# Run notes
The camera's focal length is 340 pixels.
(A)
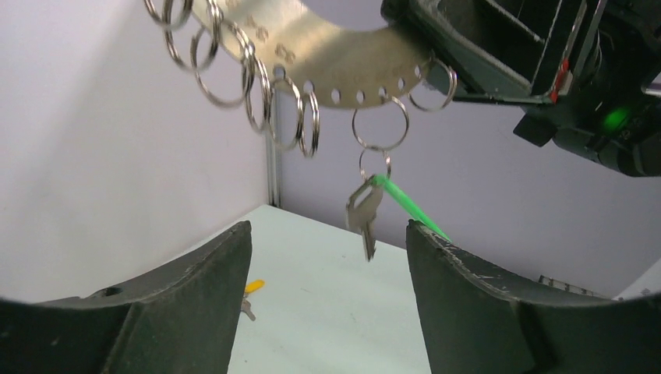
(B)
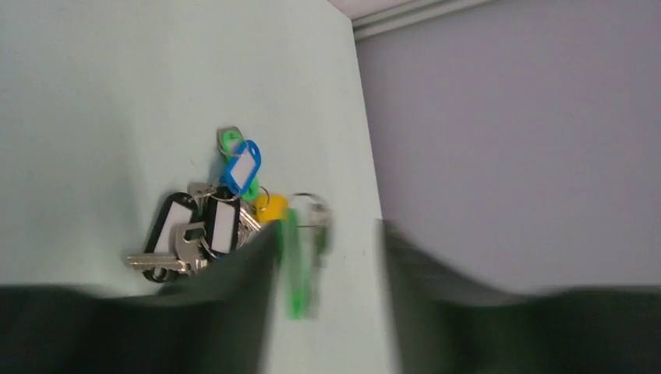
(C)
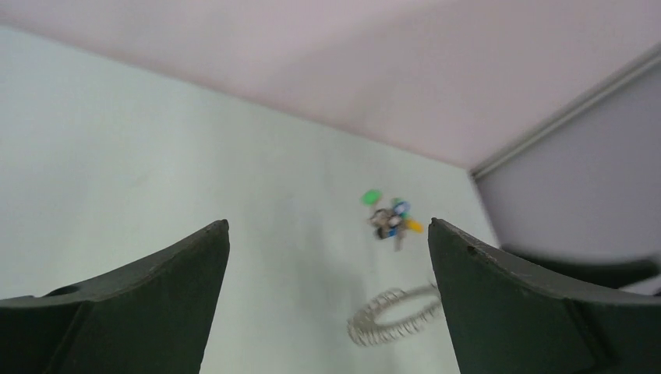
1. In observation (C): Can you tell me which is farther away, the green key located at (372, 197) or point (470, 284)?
green key located at (372, 197)
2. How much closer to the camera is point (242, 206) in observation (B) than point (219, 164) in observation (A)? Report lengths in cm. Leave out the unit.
60.2
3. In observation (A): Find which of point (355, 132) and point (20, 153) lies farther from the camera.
point (355, 132)
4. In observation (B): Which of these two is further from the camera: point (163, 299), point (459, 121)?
point (459, 121)
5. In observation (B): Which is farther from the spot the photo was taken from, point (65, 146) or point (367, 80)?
point (367, 80)
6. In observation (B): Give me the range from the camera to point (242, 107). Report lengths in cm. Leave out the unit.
24.0
